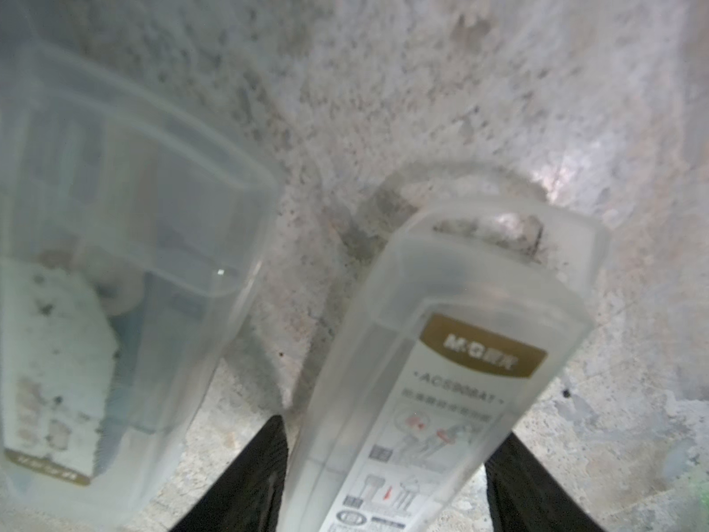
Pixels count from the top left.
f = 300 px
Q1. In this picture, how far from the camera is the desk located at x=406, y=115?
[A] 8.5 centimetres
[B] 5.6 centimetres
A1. [B]

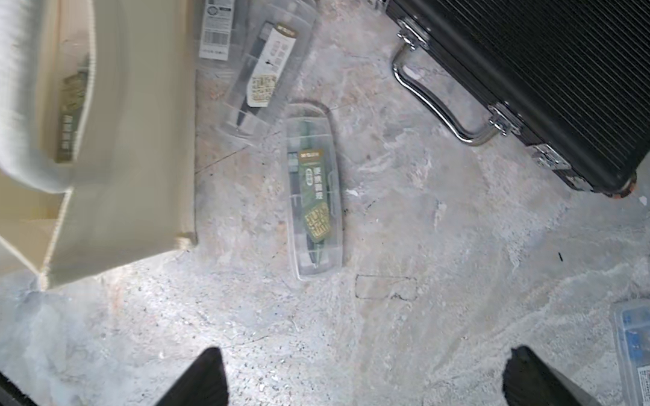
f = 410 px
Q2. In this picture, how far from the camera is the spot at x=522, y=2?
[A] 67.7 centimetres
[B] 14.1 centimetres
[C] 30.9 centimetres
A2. [C]

